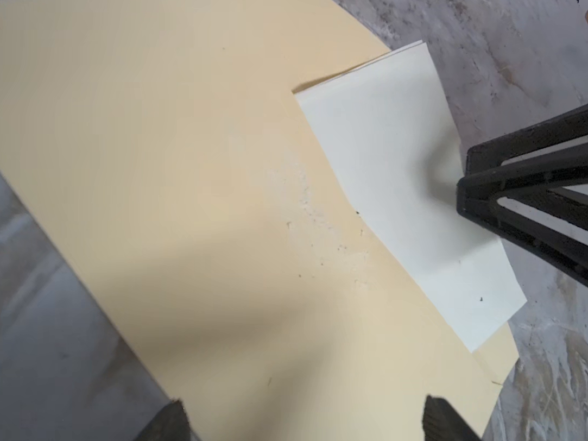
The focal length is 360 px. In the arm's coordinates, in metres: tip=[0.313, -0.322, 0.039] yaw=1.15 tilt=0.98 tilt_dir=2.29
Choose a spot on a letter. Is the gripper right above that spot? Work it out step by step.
Letter: pixel (392, 167)
Spot straight below the gripper: (262, 420)
Gap right in the picture ≈ 0.059 m
Gap up in the picture ≈ 0.096 m
Picture right, in the arm's axes = (cos(yaw), sin(yaw)) = (cos(1.15), sin(1.15)) = (0.408, 0.913)
Picture up, in the arm's axes = (-sin(yaw), cos(yaw)) = (-0.913, 0.408)
Move = gap right × picture right + gap up × picture up = 0.059 × (0.408, 0.913) + 0.096 × (-0.913, 0.408) = (-0.064, 0.093) m
Goal = tip + move = (0.313, -0.322) + (-0.064, 0.093) = (0.249, -0.229) m
Distance to move = √((-0.064)² + 0.093²) = 0.113 m
Lined up (within 0.02 m)? 0.113 ≥ 0.02, so no
